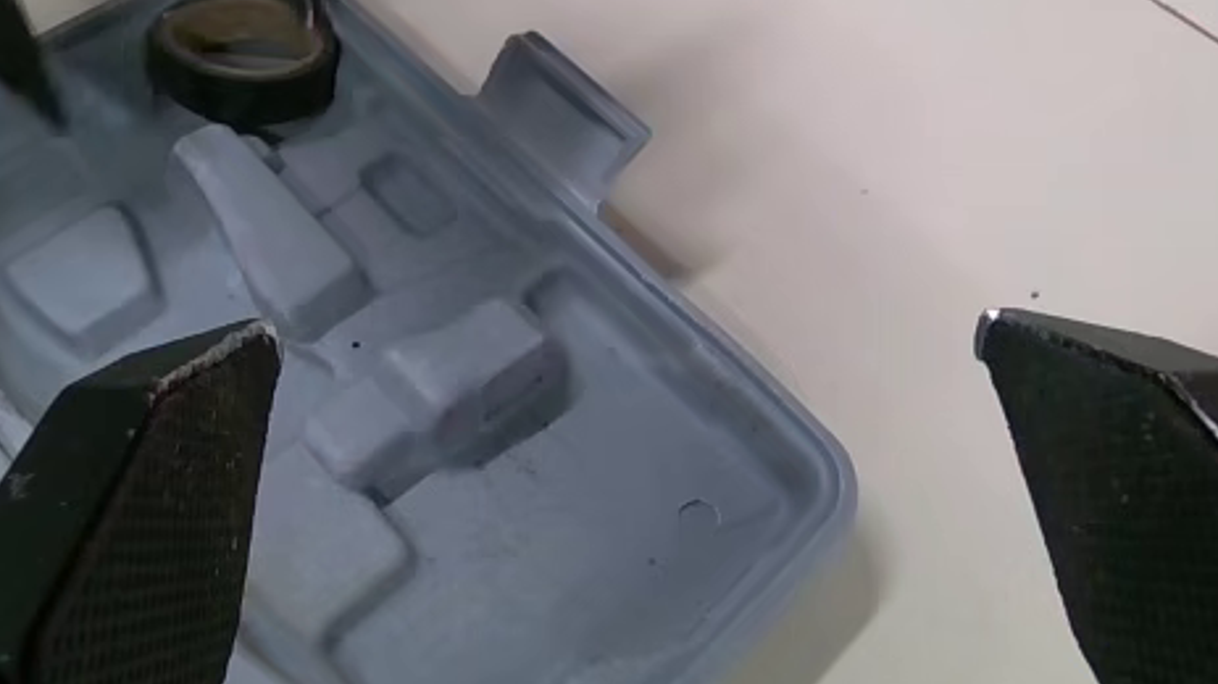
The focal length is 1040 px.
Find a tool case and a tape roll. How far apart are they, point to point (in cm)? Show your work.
Tool case: at (545, 501), depth ≈ 19.5 cm
Tape roll: at (235, 53), depth ≈ 24.5 cm
Difference in the image plane ≈ 12.0 cm
Depth difference = 24.5 - 19.5 = 5.0 cm
Distance = √(difference in the image plane² + depth difference²) = √(12.0² + 5.0²) = 13.0 cm
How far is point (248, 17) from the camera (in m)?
0.250
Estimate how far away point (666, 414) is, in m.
0.204
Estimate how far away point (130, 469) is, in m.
0.069
